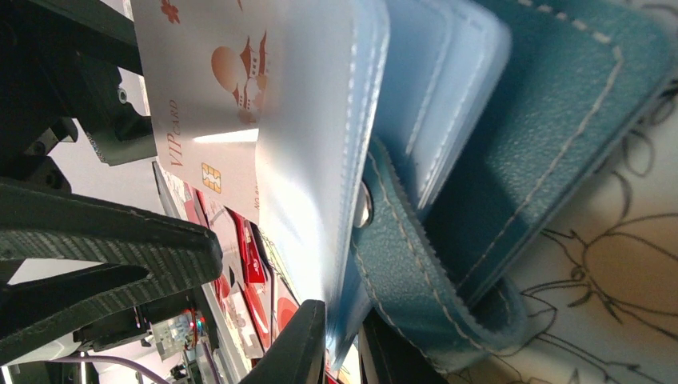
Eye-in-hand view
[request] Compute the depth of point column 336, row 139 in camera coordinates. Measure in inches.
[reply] 2.6 in
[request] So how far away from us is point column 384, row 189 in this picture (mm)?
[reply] 59 mm
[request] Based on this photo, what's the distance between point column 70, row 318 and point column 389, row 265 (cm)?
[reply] 8.0 cm
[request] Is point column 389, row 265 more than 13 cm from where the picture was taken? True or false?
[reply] False
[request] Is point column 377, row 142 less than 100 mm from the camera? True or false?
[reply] True
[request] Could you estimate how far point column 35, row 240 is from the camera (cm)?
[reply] 6.3 cm
